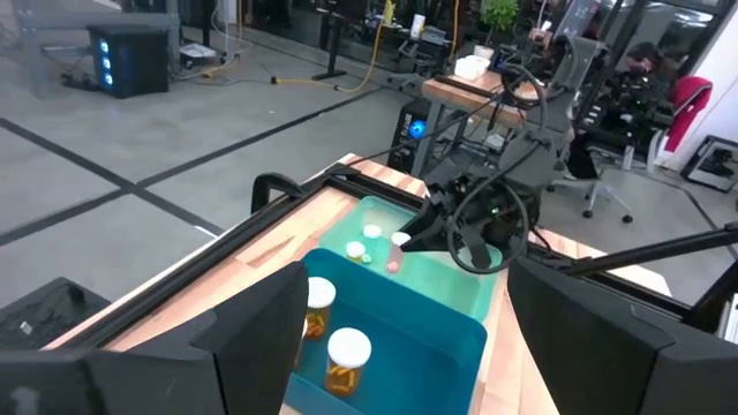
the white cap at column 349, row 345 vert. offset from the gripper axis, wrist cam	down 21.6cm
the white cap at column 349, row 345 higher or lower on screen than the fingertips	lower
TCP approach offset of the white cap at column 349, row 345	23.0cm
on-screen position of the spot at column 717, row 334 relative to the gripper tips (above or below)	below
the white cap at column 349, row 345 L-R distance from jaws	left 3.5cm
